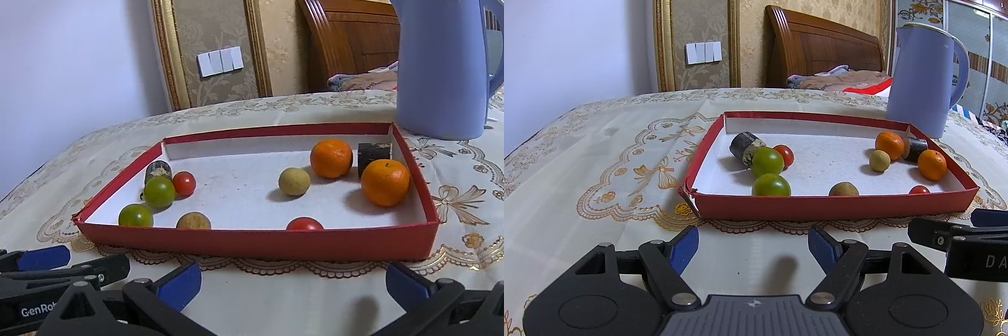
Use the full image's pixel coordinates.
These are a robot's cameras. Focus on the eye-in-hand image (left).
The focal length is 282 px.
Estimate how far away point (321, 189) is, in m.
0.264
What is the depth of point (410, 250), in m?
0.173
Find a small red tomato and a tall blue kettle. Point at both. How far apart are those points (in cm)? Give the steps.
Small red tomato: at (183, 183), depth ≈ 27.9 cm
Tall blue kettle: at (448, 61), depth ≈ 29.9 cm
Offset across the image ≈ 35.9 cm
Depth offset = 29.9 − 27.9 = 2.0 cm
Total distance = √(offset across the image² + depth offset²) = √(35.9² + 2.0²) = 36.0 cm
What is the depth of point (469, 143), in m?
0.326
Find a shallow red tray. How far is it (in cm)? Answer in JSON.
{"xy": [263, 245], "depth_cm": 18.2}
